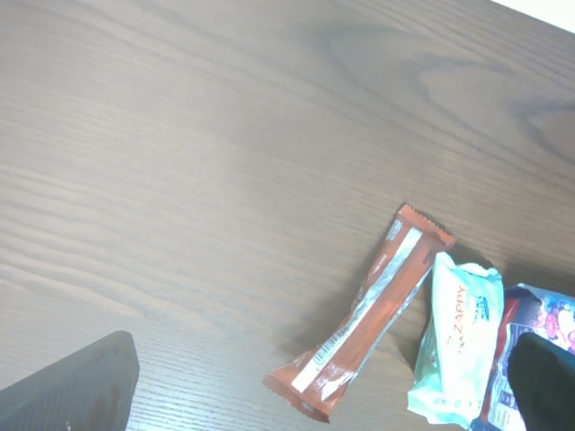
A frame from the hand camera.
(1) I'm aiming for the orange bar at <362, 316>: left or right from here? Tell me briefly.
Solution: Right, as far as I can tell.
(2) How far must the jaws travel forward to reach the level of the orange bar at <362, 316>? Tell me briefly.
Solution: Around 14.2 cm to go.
